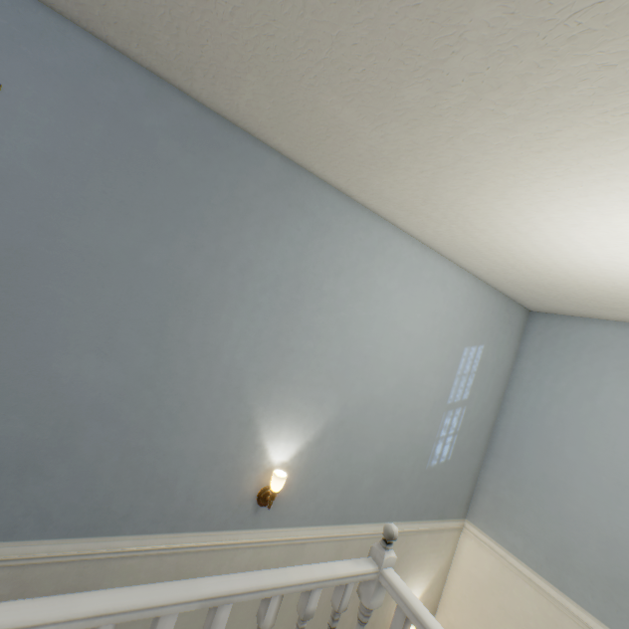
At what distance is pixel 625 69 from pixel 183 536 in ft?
9.47

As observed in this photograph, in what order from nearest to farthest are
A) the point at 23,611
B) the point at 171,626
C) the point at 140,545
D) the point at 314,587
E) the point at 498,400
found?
1. the point at 23,611
2. the point at 171,626
3. the point at 314,587
4. the point at 140,545
5. the point at 498,400

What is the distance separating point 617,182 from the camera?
1293mm

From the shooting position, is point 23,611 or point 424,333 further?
point 424,333

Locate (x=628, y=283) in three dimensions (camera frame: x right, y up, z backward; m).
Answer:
(2.10, 0.21, -2.13)

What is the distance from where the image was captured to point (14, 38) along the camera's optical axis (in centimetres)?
135

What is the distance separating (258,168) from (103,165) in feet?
2.62

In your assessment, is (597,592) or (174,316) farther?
(597,592)

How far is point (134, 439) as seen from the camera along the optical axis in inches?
70.2

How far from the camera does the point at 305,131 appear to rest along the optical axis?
1662 millimetres

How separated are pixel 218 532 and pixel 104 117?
8.15 feet

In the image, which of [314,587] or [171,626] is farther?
[314,587]

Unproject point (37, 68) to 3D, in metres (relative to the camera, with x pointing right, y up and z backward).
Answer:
(-1.21, 1.08, -1.39)

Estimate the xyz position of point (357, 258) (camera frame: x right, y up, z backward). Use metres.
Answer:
(0.32, 0.42, -2.36)

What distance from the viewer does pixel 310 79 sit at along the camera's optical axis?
4.24 ft

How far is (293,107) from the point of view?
1.51 meters

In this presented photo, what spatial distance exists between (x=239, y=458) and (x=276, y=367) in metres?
0.64

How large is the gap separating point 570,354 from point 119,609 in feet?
12.7

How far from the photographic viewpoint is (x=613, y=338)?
9.66 feet

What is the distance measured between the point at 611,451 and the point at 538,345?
1.10 metres

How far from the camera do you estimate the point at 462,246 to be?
96.3 inches

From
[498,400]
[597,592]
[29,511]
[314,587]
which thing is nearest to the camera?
[314,587]

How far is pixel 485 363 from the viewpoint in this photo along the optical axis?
10.9ft
